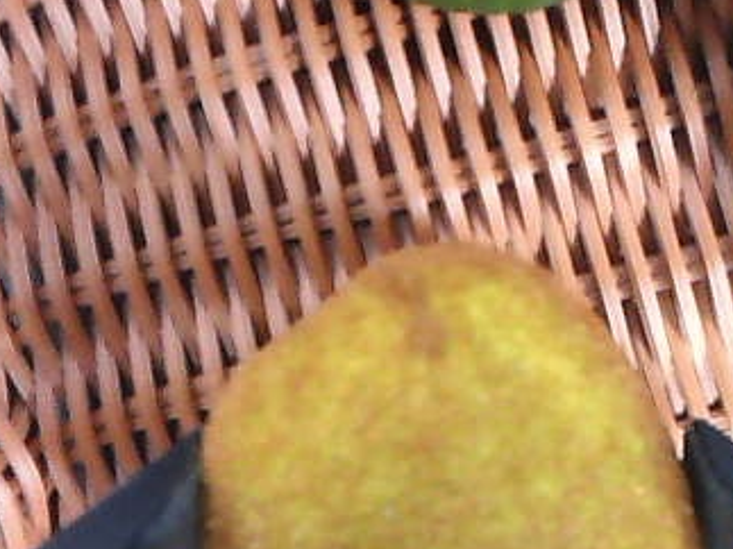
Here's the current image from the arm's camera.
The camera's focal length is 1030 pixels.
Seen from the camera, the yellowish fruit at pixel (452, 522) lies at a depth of 10.2 centimetres.
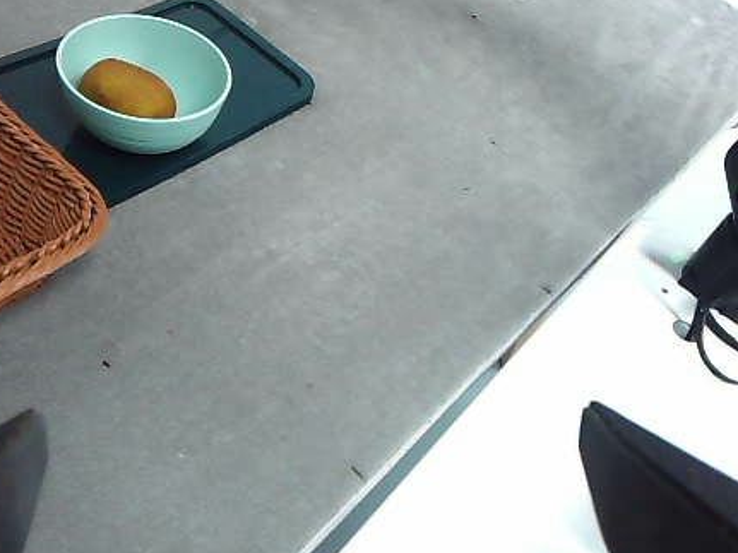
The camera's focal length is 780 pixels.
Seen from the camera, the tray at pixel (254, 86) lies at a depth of 64.0 centimetres.
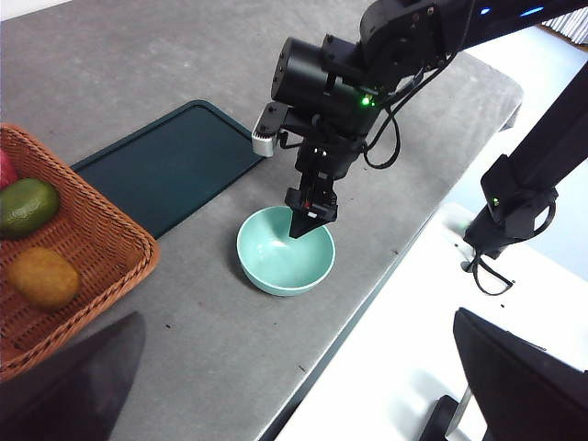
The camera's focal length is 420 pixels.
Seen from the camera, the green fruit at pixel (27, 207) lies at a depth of 46.5 centimetres.
